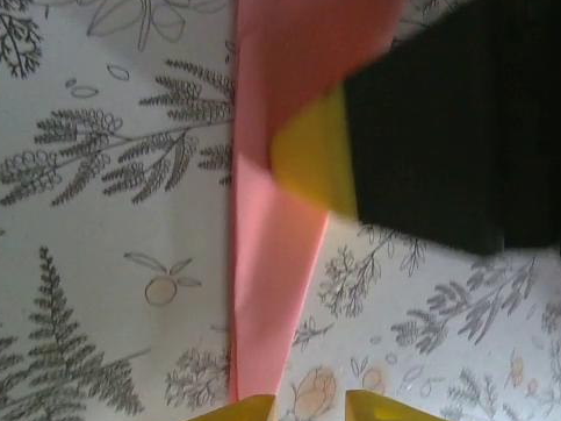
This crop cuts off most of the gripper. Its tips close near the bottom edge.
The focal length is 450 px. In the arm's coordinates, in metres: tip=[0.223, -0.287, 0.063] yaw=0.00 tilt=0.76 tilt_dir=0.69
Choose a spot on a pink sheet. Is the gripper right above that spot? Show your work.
Pink sheet: at (311, 23)
Where the gripper would land: (213, 366)
Gap right in the picture ≈ 0.034 m
Gap up in the picture ≈ 0.109 m
Picture right, in the arm's axes = (cos(yaw), sin(yaw)) = (cos(0.00), sin(0.00)) = (1.000, 0.000)
Picture up, in the arm's axes = (-sin(yaw), cos(yaw)) = (0.000, 1.000)
Move = gap right × picture right + gap up × picture up = 0.034 × (1.000, 0.000) + 0.109 × (0.000, 1.000) = (0.034, 0.109) m
Goal = tip + move = (0.223, -0.287) + (0.034, 0.109) = (0.257, -0.178) m
Distance to move = √(0.034² + 0.109²) = 0.114 m
Lined up (within 0.02 m)? 0.114 ≥ 0.02, so no
